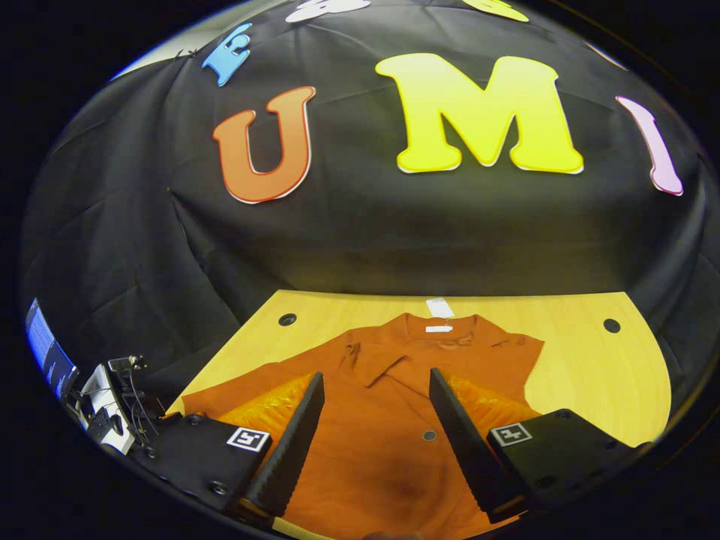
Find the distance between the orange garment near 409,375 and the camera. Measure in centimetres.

38 cm.

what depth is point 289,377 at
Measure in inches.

18 in.

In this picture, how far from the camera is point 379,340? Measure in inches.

20 in.

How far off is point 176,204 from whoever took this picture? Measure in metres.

0.59 m.

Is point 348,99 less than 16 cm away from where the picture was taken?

No.

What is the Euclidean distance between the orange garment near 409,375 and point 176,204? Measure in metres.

0.85 m.

